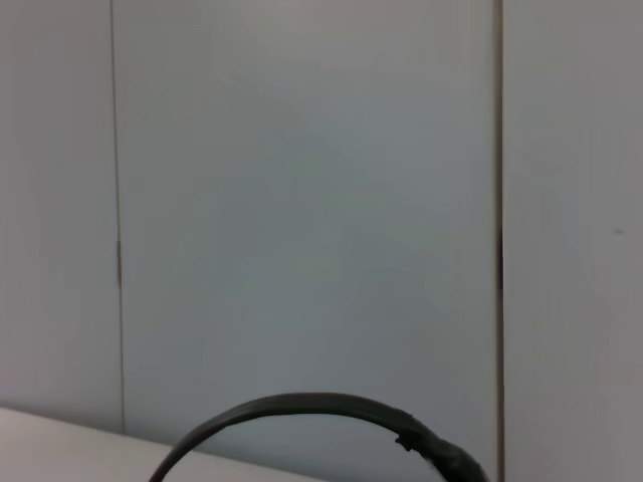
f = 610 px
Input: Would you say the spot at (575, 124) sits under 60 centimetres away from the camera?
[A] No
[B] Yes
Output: [B] Yes
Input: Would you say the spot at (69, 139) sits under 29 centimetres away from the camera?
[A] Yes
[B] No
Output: [B] No
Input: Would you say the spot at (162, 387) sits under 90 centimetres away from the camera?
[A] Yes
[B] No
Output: [A] Yes
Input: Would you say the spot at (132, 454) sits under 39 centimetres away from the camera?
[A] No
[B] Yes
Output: [A] No
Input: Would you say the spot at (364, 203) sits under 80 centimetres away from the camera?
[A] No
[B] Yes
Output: [B] Yes
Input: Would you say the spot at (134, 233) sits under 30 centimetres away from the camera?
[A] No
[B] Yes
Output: [A] No
